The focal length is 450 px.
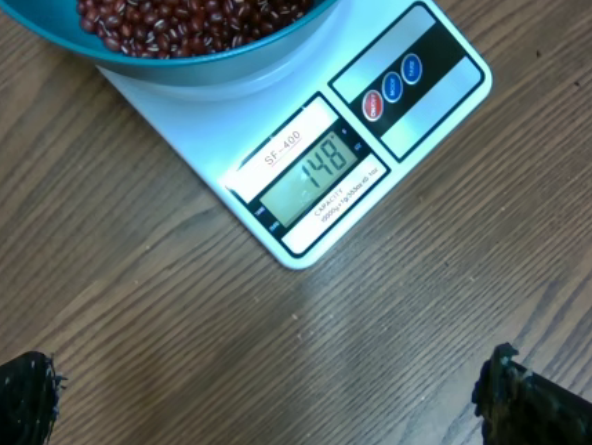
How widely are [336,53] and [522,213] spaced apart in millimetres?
134

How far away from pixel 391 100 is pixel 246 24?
0.083 meters

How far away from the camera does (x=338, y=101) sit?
0.230m

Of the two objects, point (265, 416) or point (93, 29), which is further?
point (265, 416)

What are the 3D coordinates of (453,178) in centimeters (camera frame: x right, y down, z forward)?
(8.6, -2.4, 25.1)

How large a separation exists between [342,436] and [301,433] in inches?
0.86

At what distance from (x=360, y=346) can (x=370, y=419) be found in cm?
3.8

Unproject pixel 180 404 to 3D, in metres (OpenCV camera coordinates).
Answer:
(-0.061, 0.095, 0.232)

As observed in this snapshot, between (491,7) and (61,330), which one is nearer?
(61,330)

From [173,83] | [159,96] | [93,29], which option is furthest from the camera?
[159,96]

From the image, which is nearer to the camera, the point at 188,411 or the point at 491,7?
the point at 188,411

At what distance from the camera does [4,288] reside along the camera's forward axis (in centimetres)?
23.2

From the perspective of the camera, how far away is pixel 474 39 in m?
0.259

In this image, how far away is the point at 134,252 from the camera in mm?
237

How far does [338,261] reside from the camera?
0.244 meters

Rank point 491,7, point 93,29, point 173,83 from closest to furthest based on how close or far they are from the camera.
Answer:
1. point 173,83
2. point 93,29
3. point 491,7

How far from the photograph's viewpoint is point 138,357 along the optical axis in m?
0.233

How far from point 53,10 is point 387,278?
20.4 cm

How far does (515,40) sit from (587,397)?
7.89 inches

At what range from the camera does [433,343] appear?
0.797 ft

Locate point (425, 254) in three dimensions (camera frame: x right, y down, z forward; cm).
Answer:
(7.0, 1.8, 24.7)

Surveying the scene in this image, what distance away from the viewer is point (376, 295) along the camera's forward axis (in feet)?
0.798

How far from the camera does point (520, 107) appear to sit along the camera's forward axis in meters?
0.258
